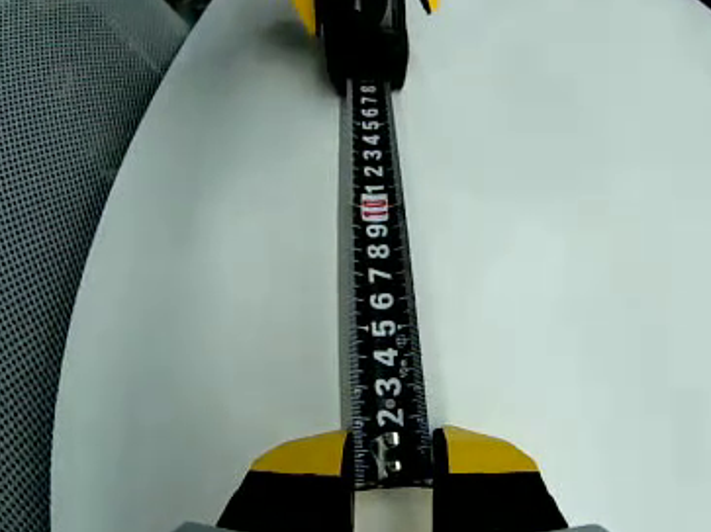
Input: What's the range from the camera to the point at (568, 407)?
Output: Around 126 mm
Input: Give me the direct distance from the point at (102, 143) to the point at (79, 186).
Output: Around 37 mm
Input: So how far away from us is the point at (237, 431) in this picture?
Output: Around 137 mm
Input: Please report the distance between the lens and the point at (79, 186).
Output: Around 216 mm
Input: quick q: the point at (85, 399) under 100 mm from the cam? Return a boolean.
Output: False
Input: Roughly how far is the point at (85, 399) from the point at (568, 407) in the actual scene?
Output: Around 192 mm
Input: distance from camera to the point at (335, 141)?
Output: Around 194 mm
